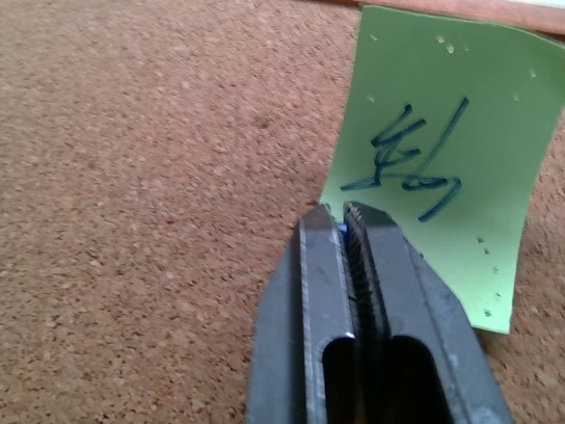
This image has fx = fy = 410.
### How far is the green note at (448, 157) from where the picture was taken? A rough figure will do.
It's 11 centimeters away.

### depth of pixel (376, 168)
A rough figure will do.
I'd estimate 11 centimeters.

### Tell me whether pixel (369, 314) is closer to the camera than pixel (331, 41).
yes

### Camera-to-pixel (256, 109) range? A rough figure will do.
Approximately 14 centimeters.

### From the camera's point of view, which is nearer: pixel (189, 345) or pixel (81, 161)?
Pixel (189, 345) is the nearer one.

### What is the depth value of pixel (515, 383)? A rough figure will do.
Around 8 centimeters.

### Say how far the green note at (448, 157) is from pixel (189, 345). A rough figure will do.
Best guess: 8 centimeters.

